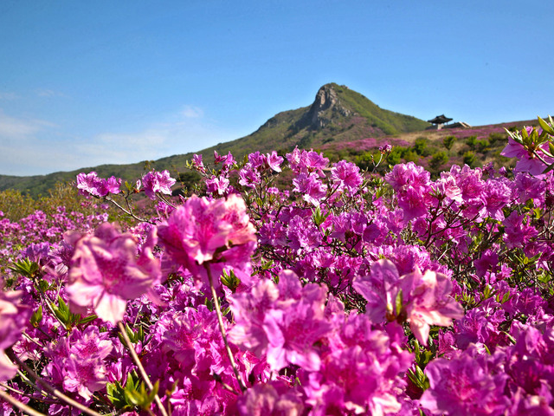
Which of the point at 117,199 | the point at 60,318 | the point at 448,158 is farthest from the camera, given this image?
the point at 448,158

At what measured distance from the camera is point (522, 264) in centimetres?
287

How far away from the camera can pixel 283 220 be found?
295 centimetres

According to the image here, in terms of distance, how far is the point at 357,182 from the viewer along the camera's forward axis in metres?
2.95

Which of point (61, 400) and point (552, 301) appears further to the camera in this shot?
point (552, 301)

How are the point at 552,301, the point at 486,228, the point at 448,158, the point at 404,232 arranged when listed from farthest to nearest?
the point at 448,158 > the point at 404,232 > the point at 486,228 > the point at 552,301

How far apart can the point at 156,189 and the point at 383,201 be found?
3622 millimetres

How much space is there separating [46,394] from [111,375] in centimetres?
25

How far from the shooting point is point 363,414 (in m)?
0.84

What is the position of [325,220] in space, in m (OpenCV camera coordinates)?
(0.43, 0.11, 2.72)

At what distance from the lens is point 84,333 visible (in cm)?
147

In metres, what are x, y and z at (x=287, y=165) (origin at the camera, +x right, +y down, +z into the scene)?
(0.12, -0.45, 3.23)

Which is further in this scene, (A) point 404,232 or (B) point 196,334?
(A) point 404,232

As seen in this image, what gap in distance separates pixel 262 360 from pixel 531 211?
3.80m

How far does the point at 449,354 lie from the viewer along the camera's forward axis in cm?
141

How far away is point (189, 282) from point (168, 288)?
319mm

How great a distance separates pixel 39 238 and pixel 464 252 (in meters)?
11.9

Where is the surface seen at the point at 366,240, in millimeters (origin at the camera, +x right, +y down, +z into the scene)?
(685, 248, 2317)

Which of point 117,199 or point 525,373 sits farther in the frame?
point 117,199

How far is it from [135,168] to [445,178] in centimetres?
7954

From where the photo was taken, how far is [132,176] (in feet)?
203

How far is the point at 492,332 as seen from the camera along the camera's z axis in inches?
62.0

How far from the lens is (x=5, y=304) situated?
66cm
